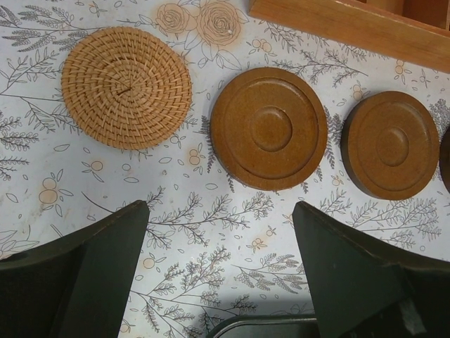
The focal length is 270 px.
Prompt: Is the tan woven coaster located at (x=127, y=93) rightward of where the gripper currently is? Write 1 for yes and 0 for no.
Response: 0

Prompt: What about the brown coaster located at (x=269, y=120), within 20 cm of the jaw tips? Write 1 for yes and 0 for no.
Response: 1

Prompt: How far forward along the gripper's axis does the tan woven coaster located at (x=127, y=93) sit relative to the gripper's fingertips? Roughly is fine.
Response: Approximately 11 cm.

